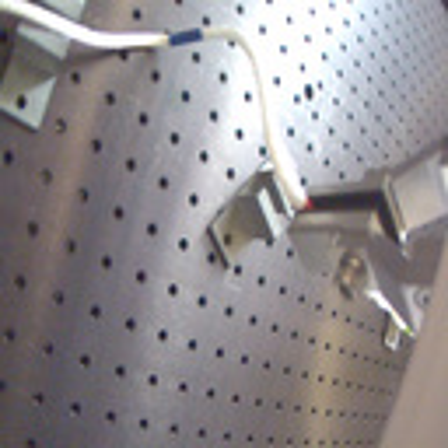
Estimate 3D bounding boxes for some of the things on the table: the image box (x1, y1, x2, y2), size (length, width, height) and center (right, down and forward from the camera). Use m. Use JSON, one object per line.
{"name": "metal bracket", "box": [210, 164, 294, 266], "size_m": [0.072, 0.042, 0.029], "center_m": [0.026, -0.005, 0.269]}

